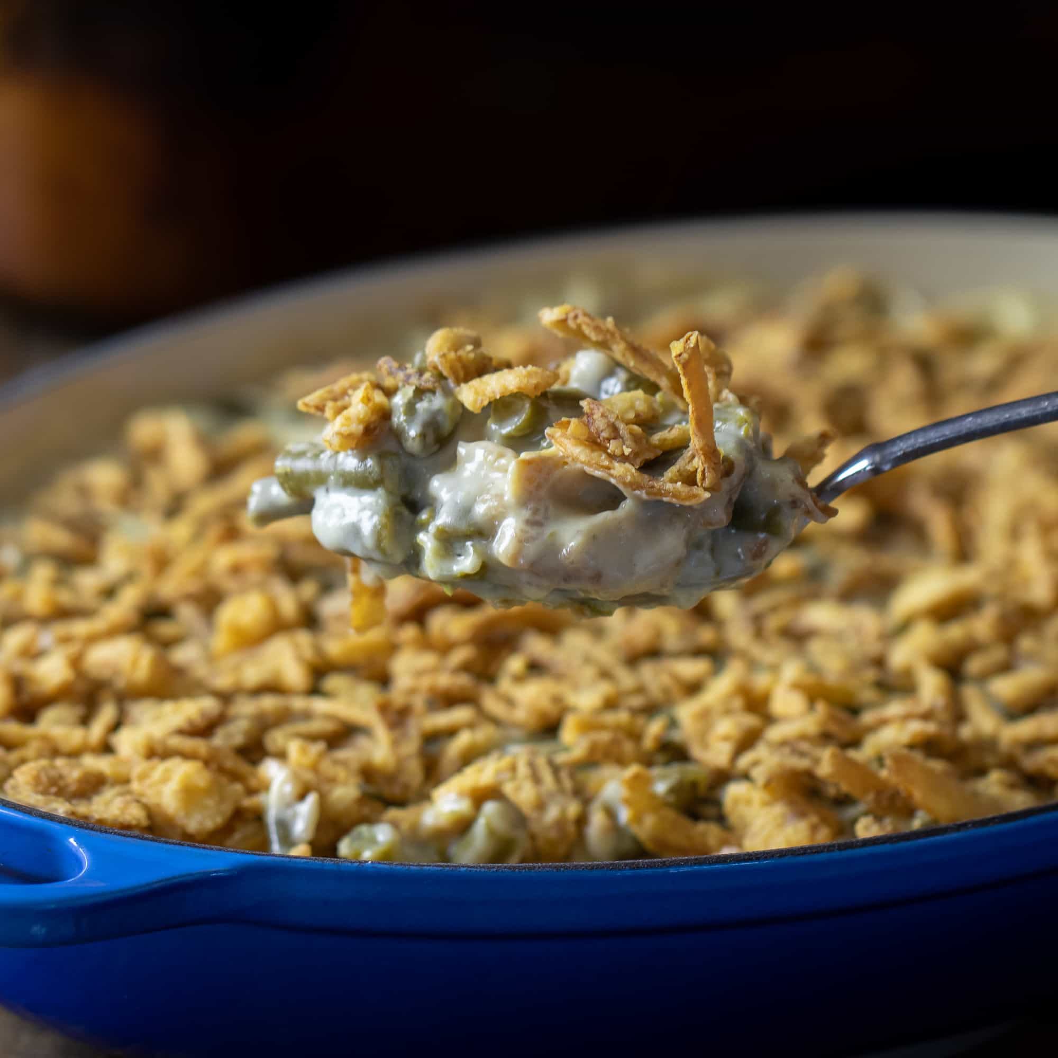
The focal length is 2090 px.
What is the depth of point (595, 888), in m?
0.311
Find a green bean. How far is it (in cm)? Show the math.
Position in the image: (333, 470)
Edge pixels: (275, 468), (399, 471)
Span in pixels = √((399 - 275)² + (471 - 468)²) = 124 px
Physical span ≈ 2.1 cm
Distance from the camera = focal length · physical span / span in pixels = 2090 · 2.1 / 124 = 35.4 cm
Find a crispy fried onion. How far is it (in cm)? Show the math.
Position in the image: (617, 467)
Edge pixels: (545, 431), (699, 501)
Span in pixels = √((699 - 545)² + (501 - 431)²) = 169 px
Physical span ≈ 2.6 cm
Distance from the camera = focal length · physical span / span in pixels = 2090 · 2.6 / 169 = 32.2 cm
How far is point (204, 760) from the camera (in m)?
0.368
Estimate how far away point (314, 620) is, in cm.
42.7
